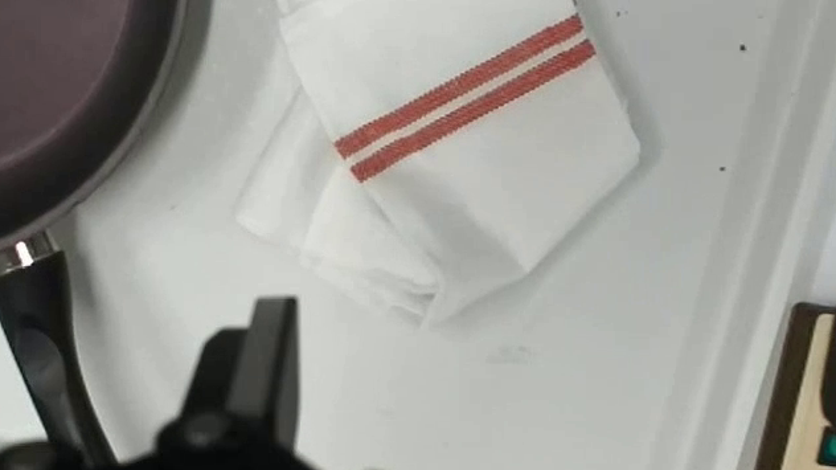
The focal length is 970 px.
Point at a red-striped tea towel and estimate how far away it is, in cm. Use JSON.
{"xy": [454, 144], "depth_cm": 48.9}
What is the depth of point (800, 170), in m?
0.51
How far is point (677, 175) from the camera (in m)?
0.52
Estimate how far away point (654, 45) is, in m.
0.51
